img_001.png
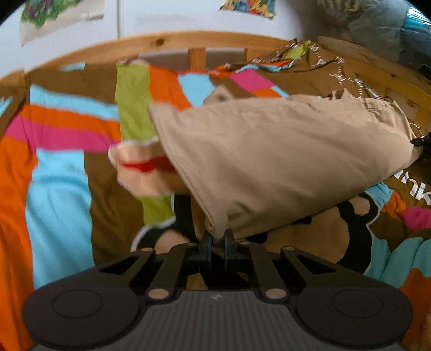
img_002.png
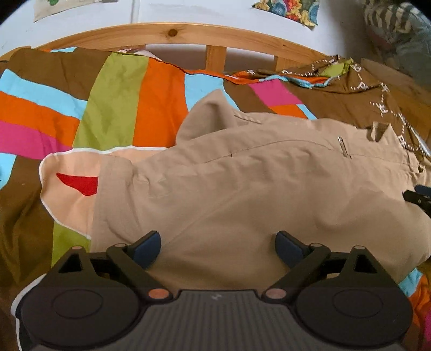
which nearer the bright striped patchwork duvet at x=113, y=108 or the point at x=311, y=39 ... the bright striped patchwork duvet at x=113, y=108
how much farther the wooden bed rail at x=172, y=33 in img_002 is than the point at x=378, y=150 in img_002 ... 9.1 cm
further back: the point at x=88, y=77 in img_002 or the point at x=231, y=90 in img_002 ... the point at x=231, y=90 in img_002
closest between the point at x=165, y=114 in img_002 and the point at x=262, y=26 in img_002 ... the point at x=165, y=114 in img_002
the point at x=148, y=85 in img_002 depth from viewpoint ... 30.4 cm
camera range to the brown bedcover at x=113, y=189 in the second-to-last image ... 19.9 cm
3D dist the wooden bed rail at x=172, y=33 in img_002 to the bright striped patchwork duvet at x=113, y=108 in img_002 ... 25.5 cm
